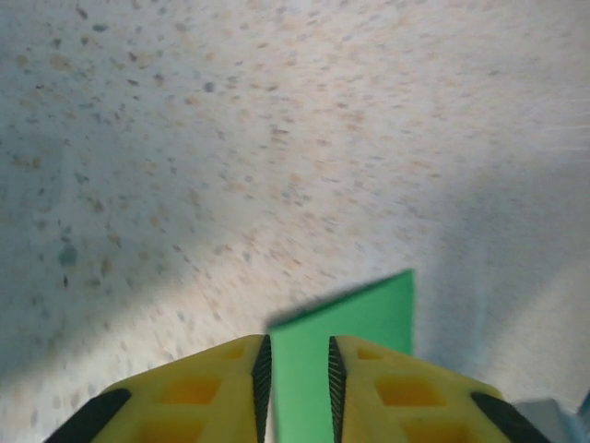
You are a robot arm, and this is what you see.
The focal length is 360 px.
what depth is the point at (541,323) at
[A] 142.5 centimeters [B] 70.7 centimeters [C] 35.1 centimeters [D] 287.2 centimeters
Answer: [C] 35.1 centimeters
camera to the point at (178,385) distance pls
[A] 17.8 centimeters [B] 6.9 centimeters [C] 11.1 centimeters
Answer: [B] 6.9 centimeters
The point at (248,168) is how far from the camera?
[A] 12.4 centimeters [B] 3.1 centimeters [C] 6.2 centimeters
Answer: [A] 12.4 centimeters
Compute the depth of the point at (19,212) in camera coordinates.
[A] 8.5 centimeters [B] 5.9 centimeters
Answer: [A] 8.5 centimeters
